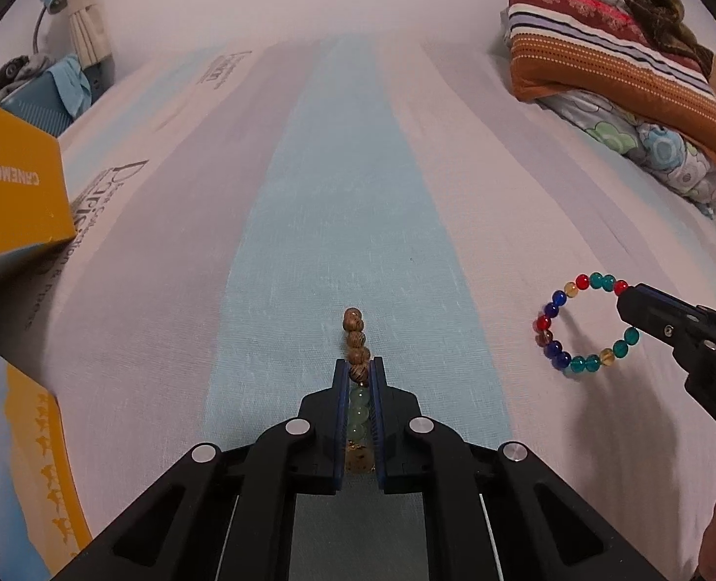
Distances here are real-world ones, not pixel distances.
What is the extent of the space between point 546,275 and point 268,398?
0.20 meters

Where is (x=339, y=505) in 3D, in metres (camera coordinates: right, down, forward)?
(-0.007, 0.089, 0.102)

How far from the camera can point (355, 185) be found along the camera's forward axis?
0.24 m

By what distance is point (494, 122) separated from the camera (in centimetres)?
39.7

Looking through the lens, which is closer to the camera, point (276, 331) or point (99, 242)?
point (276, 331)

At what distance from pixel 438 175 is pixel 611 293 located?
0.19 meters

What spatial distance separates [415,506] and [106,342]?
19.6 cm

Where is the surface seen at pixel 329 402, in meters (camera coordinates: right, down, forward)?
(-0.009, 0.035, 0.089)

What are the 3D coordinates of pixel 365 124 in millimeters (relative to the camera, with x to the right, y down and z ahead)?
(9, -207, 335)

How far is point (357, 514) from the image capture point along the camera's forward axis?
100 millimetres

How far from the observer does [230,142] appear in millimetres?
302

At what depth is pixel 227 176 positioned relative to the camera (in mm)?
251

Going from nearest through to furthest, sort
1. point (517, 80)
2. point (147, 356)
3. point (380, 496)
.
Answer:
point (380, 496) → point (147, 356) → point (517, 80)

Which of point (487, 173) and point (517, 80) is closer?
point (487, 173)

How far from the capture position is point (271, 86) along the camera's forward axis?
447mm

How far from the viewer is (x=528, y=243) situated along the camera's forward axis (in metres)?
0.21

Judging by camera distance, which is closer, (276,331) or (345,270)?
(276,331)

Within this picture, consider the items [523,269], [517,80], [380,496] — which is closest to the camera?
[380,496]

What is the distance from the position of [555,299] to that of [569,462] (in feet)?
0.33

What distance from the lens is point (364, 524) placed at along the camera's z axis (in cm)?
9.7

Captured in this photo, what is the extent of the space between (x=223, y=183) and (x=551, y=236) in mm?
295

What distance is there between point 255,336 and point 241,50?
0.88 meters

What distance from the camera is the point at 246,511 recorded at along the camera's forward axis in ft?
0.14
